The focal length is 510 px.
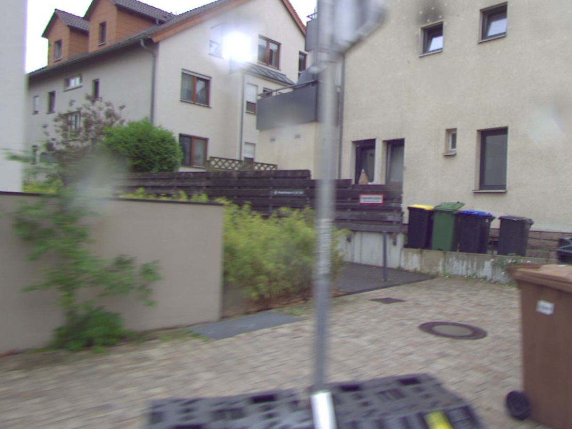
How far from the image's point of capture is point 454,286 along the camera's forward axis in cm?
852

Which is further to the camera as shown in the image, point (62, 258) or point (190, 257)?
point (190, 257)

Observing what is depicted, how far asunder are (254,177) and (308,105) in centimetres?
338

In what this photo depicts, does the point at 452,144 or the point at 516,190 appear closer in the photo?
the point at 516,190

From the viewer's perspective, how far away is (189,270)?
5.87 metres

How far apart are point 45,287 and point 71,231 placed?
0.52m

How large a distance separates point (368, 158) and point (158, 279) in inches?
444

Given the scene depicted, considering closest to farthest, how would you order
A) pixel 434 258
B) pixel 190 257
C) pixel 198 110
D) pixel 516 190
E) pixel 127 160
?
1. pixel 190 257
2. pixel 434 258
3. pixel 516 190
4. pixel 127 160
5. pixel 198 110

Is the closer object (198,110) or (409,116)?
(409,116)

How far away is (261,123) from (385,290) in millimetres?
10698

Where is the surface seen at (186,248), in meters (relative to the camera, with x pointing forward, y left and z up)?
(5.83, 1.08, -0.37)

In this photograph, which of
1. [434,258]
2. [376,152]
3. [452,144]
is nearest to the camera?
[434,258]

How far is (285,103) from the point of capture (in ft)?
53.8

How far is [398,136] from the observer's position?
1382 cm

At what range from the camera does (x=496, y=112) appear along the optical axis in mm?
11447

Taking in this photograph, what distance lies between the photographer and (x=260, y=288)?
22.7ft

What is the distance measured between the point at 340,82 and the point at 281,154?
13952 mm

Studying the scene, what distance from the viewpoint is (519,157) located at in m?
11.0

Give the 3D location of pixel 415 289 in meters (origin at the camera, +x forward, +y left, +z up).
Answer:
(8.09, -2.11, -1.17)

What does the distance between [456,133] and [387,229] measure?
476cm

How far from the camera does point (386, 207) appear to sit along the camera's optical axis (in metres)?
10.9

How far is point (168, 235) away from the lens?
5.70 metres

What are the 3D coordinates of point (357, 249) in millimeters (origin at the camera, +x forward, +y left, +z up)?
(11525, -1629, -763)
